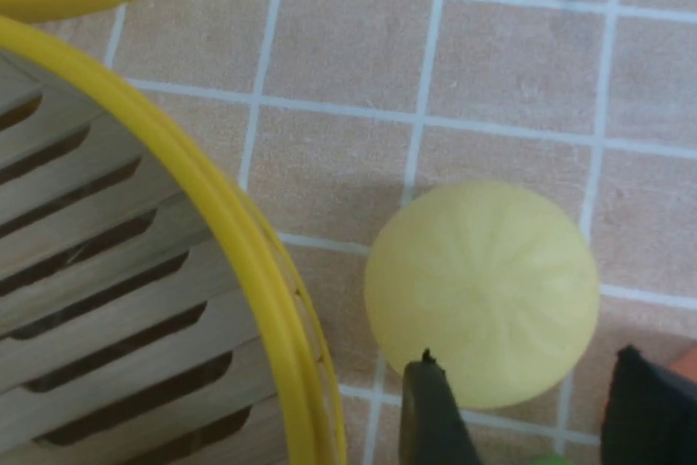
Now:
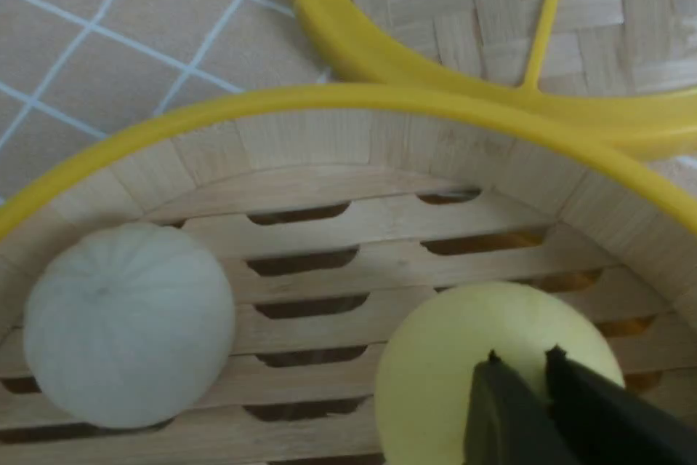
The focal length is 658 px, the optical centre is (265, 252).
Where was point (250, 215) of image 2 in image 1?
out of view
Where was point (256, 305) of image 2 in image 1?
out of view
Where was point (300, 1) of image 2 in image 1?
out of view
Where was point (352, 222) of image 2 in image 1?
out of view
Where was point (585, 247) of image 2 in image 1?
[64, 105]
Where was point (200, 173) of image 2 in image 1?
out of view
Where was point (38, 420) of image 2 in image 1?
out of view
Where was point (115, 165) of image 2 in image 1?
out of view
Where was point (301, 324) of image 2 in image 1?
out of view
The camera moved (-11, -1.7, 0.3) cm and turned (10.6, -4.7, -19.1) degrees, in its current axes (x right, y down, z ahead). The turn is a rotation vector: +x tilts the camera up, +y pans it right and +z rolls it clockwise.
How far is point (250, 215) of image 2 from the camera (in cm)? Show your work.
Match in image 1: out of view, so can't triangulate
Depth by eye ~ 19.7 cm
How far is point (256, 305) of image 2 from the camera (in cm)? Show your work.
Match in image 1: out of view, so can't triangulate
Depth by eye ~ 18.8 cm
